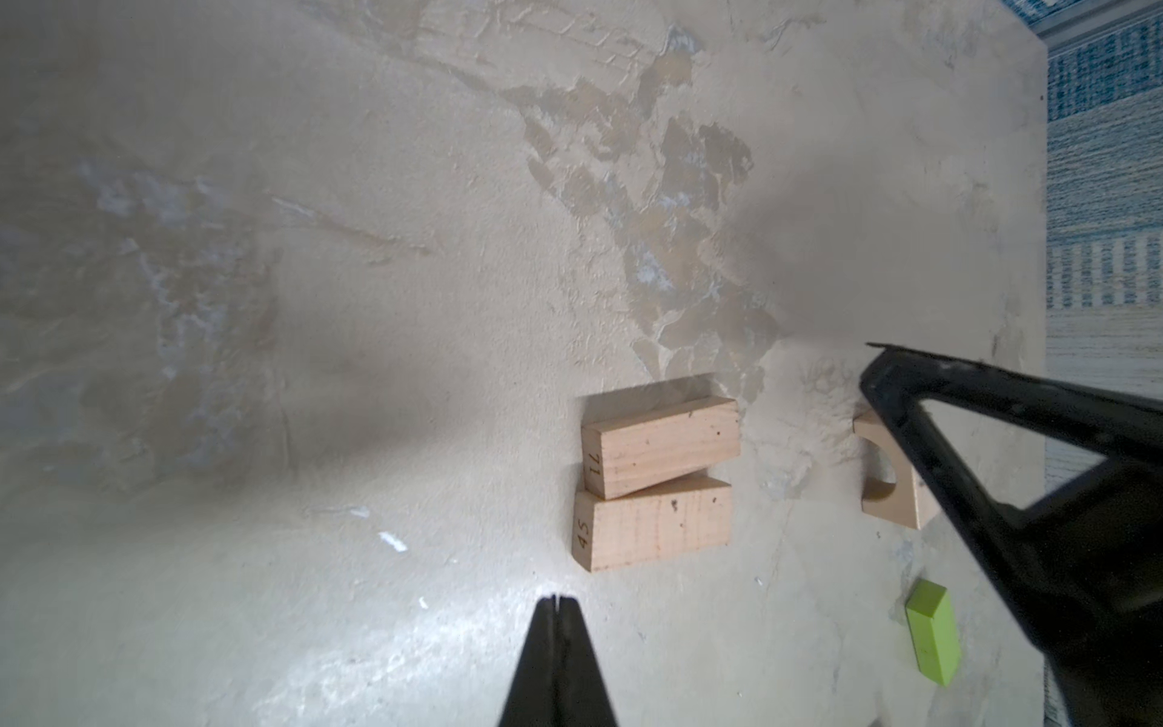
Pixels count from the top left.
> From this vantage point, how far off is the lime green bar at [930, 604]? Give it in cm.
about 28.6cm
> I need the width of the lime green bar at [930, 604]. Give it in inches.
about 1.2in
